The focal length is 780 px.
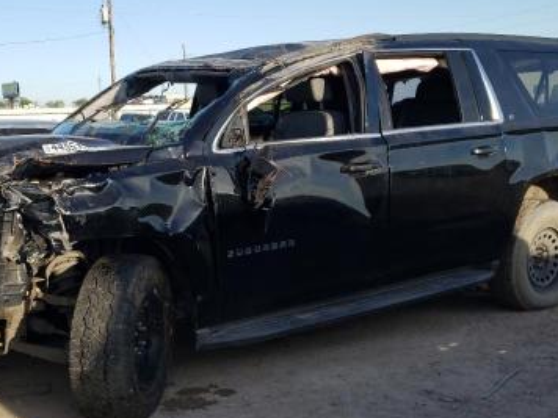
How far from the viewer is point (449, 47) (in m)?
5.79

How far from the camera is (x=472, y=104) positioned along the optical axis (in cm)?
573

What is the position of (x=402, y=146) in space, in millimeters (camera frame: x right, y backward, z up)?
(791, -5186, 404)

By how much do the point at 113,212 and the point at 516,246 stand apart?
3.32m

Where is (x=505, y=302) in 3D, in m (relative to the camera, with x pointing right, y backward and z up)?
(1.74, -6.20, -0.73)

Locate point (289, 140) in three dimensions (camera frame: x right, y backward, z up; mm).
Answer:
(57, -4698, 408)

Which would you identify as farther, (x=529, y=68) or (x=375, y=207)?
(x=529, y=68)

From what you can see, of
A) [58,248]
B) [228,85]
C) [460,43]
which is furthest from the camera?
[460,43]

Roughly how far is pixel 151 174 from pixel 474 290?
3677mm

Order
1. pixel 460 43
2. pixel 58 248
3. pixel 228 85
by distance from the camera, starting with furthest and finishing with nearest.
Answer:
pixel 460 43 → pixel 228 85 → pixel 58 248

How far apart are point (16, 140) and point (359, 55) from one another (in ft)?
7.45

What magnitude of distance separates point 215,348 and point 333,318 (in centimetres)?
85

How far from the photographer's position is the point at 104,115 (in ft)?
17.8

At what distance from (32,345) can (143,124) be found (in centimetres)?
156

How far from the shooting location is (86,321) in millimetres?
3840

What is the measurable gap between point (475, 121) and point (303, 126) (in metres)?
1.54

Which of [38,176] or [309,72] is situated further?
[309,72]

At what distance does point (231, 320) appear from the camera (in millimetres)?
4501

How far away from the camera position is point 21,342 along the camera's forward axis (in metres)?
4.10

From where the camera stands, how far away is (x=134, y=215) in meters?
4.01

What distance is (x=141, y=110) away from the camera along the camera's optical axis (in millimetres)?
5196

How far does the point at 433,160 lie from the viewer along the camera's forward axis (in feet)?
17.5

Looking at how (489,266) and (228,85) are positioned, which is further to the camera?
(489,266)
